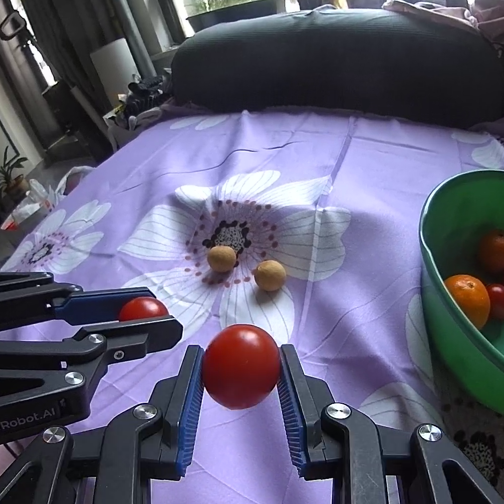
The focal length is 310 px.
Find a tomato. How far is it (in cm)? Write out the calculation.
Position in the image: (243, 358)
Edge pixels: (202, 366), (280, 366)
Span in pixels = 280 - 202 = 78 px
Real span ~ 2.8 cm
Depth = focal length * real span / span in pixels = 310 * 2.8 / 78 = 11.1 cm
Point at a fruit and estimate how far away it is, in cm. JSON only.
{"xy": [466, 288], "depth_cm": 17.0}
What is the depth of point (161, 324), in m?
0.14
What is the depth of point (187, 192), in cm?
35.1
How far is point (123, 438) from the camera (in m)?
0.07
